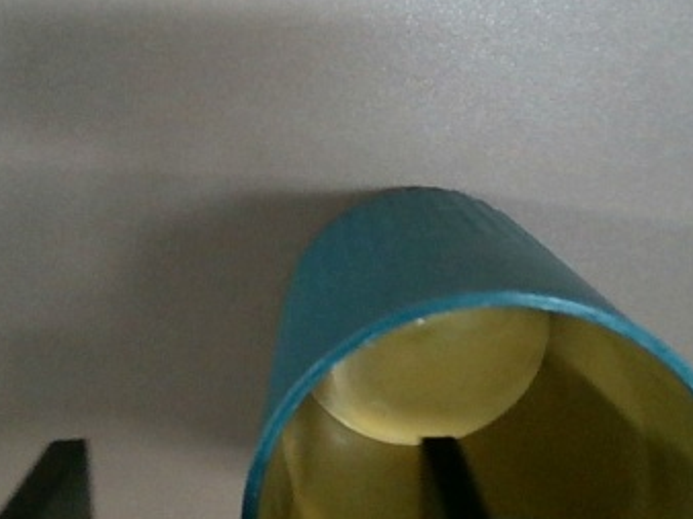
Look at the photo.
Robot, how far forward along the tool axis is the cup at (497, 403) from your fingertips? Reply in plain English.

0.053 m more.

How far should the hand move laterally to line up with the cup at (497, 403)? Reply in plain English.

0.063 m to the right, more or less.

